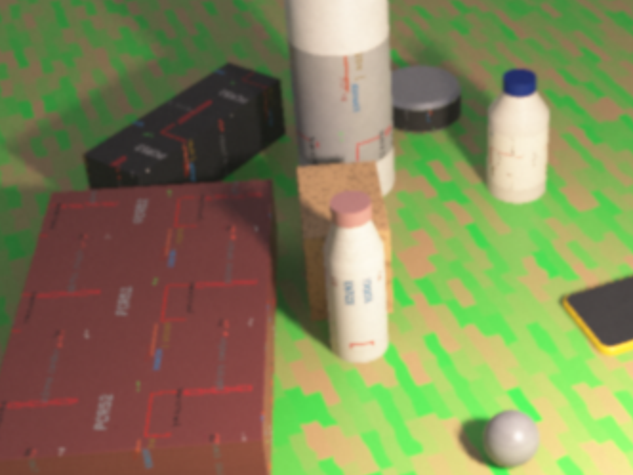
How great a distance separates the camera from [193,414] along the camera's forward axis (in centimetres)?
84.4

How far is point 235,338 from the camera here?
2.963 ft

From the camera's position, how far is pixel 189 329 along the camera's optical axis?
916 mm

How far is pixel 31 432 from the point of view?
0.843 m

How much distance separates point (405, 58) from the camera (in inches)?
53.06

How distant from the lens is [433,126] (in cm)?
121.0

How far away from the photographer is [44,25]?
1459mm

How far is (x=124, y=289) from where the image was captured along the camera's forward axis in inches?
37.78

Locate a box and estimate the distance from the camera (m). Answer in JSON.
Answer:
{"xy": [193, 134], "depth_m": 1.123}

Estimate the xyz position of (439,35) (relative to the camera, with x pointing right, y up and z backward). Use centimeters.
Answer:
(13.9, 23.0, -138.7)

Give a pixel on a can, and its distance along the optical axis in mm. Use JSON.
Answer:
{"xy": [424, 100], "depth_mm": 1203}

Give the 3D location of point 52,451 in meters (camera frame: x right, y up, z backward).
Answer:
(-0.170, -0.138, -0.828)
